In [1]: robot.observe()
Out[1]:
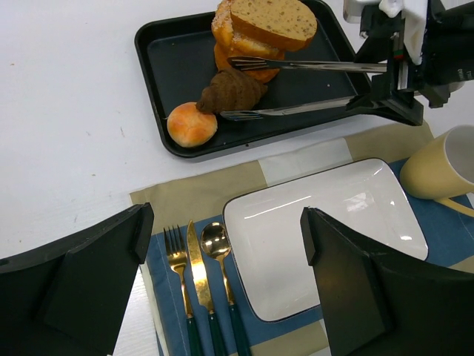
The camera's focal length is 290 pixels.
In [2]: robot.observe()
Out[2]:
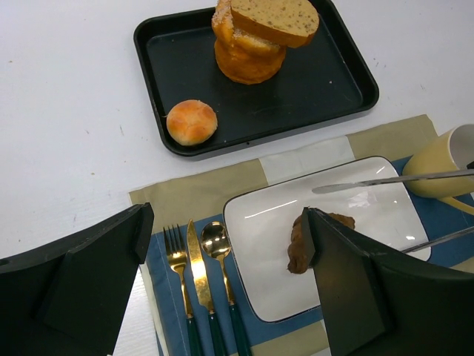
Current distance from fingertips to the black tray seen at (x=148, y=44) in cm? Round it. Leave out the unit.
41
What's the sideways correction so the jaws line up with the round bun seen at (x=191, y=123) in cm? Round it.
left: 6
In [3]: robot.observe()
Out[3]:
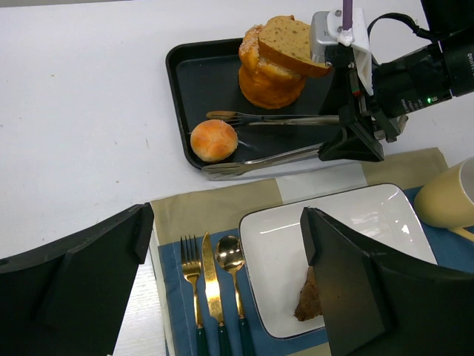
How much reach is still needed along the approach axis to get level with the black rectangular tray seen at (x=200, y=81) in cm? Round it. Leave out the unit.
36
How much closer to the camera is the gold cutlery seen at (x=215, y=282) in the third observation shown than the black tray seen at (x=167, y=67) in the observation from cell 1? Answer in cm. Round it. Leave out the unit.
9
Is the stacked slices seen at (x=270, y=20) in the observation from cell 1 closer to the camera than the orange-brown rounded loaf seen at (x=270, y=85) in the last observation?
yes
